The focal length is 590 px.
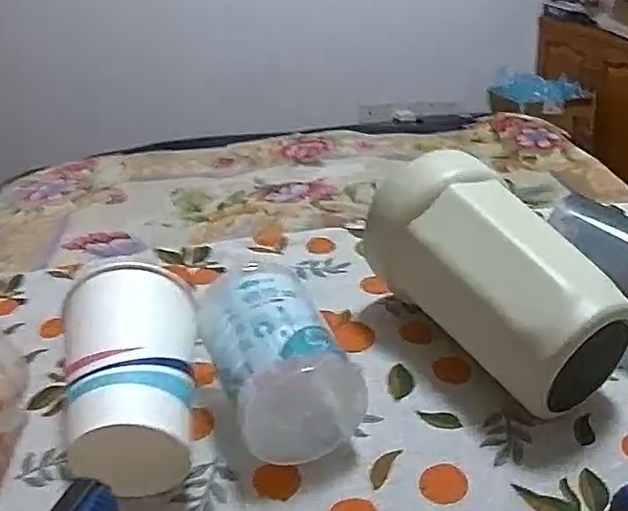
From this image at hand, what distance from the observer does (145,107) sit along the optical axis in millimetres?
2085

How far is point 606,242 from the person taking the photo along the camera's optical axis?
11.66 inches

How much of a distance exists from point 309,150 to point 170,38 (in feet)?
3.16

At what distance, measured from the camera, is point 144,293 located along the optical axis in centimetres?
25.3

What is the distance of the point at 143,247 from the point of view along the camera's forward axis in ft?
3.20

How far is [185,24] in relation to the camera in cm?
196.7

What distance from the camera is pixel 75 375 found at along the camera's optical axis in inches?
8.72

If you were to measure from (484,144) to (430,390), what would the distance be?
1199 millimetres

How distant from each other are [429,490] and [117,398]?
13.2cm

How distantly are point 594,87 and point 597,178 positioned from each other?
968 mm

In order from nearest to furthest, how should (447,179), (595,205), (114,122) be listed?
(447,179) → (595,205) → (114,122)

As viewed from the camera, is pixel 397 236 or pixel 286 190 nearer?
pixel 397 236

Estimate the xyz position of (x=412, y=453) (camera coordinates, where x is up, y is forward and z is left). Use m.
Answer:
(-0.086, 0.245, -0.043)

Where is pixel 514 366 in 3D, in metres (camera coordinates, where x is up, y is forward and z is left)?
(-0.047, 0.239, -0.086)

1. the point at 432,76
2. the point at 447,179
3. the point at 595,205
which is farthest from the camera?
the point at 432,76

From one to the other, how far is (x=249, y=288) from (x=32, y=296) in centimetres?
19.5

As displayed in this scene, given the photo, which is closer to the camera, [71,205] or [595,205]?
[595,205]

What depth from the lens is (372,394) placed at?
27.9 centimetres

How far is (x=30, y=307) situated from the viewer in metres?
0.36

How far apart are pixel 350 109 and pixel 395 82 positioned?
0.678 ft

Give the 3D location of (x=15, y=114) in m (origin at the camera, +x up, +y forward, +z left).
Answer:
(0.551, 1.971, 1.127)

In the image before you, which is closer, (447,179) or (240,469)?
(240,469)

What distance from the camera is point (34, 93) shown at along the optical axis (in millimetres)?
1953
